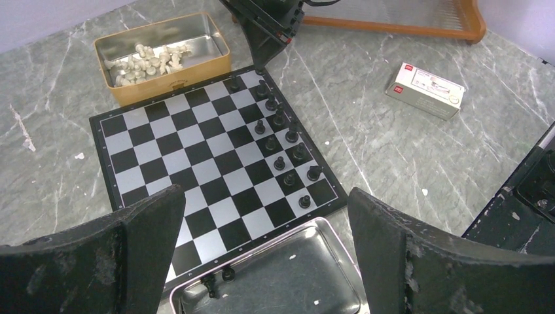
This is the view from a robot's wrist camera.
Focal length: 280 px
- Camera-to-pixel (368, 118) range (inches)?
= 18.4
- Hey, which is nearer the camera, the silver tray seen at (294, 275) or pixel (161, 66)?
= silver tray seen at (294, 275)
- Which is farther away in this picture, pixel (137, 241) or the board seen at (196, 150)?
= board seen at (196, 150)
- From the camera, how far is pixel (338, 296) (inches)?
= 13.4
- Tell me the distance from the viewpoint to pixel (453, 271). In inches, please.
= 2.4
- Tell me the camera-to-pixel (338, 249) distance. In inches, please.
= 14.3
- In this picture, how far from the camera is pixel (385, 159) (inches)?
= 17.0
